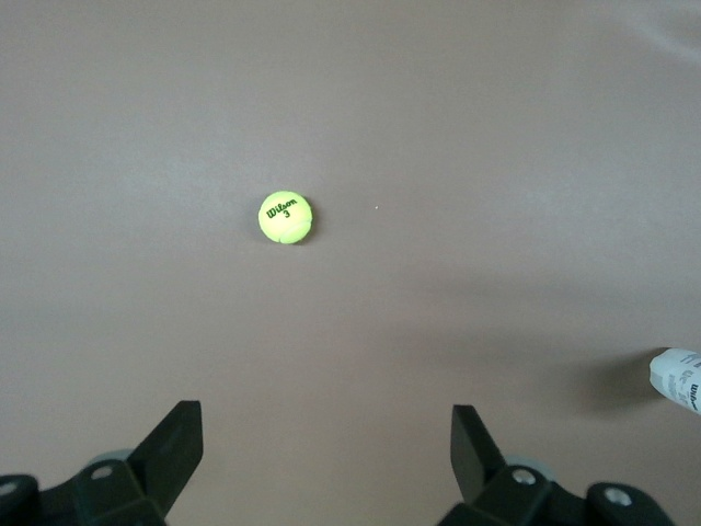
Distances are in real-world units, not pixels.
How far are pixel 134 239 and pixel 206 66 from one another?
0.259 metres

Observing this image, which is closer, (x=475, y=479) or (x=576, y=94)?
(x=475, y=479)

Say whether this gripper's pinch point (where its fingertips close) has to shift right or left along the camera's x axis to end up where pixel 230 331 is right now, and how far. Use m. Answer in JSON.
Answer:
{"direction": "left", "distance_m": 0.166}

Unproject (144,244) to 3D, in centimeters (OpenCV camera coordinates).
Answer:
(-29.5, -3.2, 59.5)

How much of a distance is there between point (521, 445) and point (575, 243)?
0.304 meters

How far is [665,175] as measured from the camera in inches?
23.07

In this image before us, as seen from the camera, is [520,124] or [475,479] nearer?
[475,479]

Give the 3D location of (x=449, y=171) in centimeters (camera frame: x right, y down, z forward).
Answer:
(13.2, -13.3, 58.5)

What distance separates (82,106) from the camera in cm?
57.7

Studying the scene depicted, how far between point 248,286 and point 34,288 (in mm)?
306

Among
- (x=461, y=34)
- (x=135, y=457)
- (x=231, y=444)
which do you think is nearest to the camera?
(x=135, y=457)

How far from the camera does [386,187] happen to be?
588 millimetres

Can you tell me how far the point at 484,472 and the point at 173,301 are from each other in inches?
22.39

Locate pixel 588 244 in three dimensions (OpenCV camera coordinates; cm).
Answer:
(33.1, -3.2, 59.5)

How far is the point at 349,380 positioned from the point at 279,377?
101 millimetres

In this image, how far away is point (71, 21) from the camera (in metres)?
0.566

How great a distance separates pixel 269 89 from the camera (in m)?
0.575

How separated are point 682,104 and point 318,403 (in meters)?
0.656

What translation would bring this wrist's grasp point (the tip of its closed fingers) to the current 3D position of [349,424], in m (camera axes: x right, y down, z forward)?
(0.005, 0.167, 0.455)

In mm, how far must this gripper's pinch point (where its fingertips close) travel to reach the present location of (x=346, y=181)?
460

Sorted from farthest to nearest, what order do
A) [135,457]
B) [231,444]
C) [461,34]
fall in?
1. [231,444]
2. [461,34]
3. [135,457]

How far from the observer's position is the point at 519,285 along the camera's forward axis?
60.0 centimetres

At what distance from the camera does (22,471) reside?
62.6 cm

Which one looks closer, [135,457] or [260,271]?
[135,457]

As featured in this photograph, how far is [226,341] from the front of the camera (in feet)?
1.994

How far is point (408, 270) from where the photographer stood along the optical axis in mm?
598

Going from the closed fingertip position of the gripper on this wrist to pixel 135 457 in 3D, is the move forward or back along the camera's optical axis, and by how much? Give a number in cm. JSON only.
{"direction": "back", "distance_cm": 4.8}
